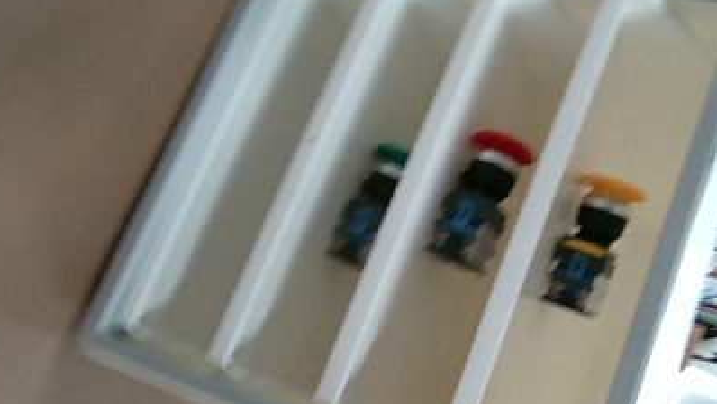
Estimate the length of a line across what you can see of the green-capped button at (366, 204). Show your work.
Real span ≈ 7.9 cm
Edge pixels: (342, 259), (394, 144)
Span in the image = √((394 − 342)² + (259 − 144)²) = 126 px
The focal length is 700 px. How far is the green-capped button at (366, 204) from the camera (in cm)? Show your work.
Depth = focal length × real span ÷ span in the image = 700 × 7.9 ÷ 126 = 43.9 cm
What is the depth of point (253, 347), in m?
0.377
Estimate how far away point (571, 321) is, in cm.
40.4
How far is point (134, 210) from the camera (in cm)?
40.0
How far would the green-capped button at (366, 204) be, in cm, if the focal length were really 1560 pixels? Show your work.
Depth = focal length × real span ÷ span in the image = 1560 × 7.9 ÷ 126 = 97.8 cm
